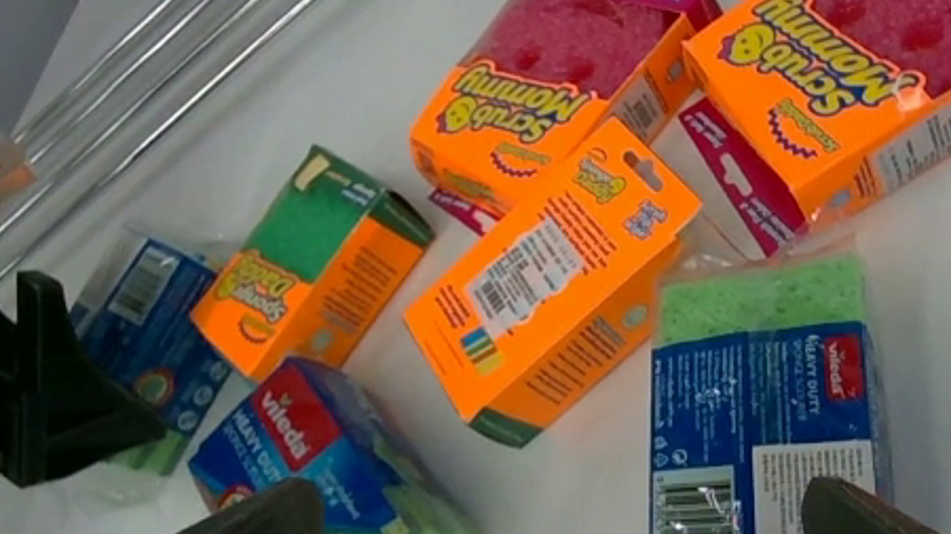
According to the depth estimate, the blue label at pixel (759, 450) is 26.3 centimetres from the camera.
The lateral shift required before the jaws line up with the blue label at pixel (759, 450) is 6.1 centimetres right.
